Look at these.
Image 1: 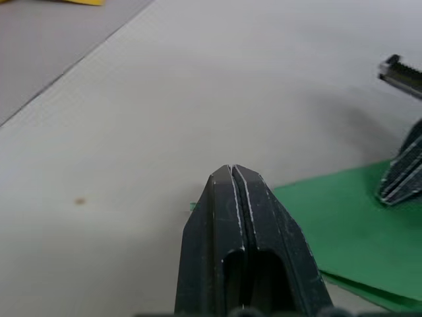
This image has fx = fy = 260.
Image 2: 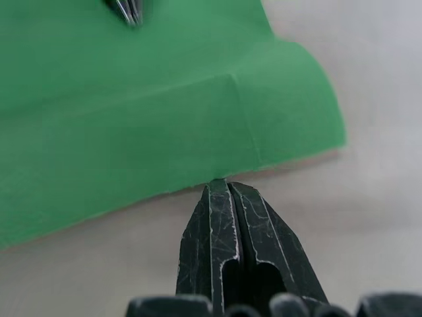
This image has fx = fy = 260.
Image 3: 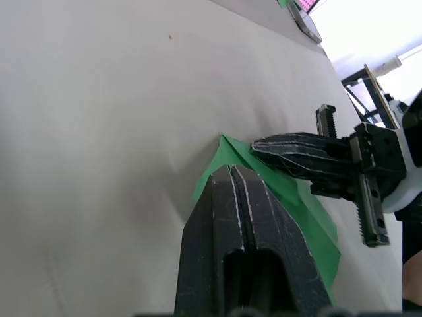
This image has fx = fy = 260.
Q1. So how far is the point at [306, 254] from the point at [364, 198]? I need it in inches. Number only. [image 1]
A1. 3.3

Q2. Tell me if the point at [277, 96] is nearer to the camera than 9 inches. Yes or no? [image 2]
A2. Yes

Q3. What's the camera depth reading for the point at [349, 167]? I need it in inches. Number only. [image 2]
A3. 4.5

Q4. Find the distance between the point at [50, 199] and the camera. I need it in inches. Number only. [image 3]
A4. 4.0

